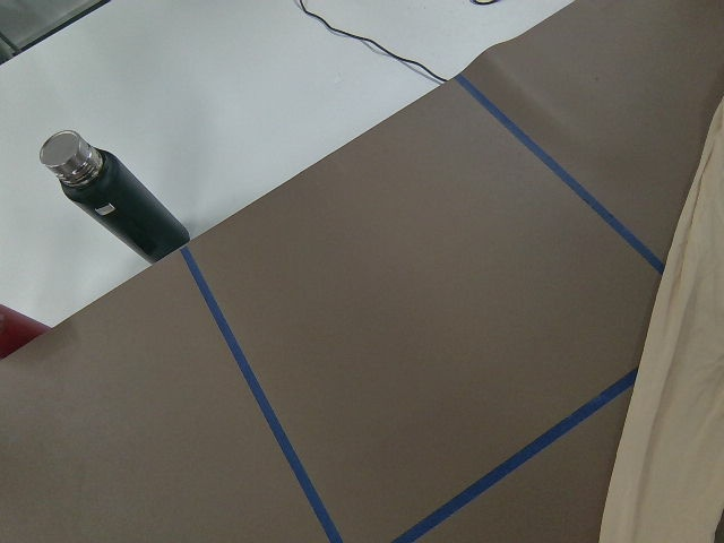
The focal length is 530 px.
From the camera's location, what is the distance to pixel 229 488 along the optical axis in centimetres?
50.6

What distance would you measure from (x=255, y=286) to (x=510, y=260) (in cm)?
28.1

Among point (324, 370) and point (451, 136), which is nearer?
point (324, 370)

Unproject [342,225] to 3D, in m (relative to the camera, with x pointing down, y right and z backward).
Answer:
(-0.056, -0.023, -0.606)

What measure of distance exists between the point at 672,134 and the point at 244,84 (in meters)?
0.634

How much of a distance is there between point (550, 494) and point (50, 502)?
487 mm

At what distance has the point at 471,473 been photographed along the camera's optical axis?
0.475 m

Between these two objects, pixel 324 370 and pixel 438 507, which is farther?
pixel 324 370

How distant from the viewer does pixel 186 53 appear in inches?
36.70

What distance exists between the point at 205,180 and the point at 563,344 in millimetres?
567

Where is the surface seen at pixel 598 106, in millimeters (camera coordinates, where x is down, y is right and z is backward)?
(-195, 274, -610)

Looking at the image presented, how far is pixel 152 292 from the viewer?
61.4 centimetres

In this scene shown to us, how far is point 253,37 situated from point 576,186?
62.9 centimetres

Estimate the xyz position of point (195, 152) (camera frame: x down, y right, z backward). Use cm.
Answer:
(-19.4, -26.5, -83.2)

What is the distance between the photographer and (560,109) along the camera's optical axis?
61.8cm

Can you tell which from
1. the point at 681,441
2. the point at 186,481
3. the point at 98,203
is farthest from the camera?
the point at 98,203

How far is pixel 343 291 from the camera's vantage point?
0.572 meters

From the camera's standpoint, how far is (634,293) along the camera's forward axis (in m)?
0.515

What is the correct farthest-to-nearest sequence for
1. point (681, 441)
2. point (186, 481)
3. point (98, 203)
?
point (98, 203)
point (186, 481)
point (681, 441)

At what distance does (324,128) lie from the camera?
803mm

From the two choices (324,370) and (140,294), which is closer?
(324,370)

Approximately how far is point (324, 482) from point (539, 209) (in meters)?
0.357

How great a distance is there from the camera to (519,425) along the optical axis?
484 mm
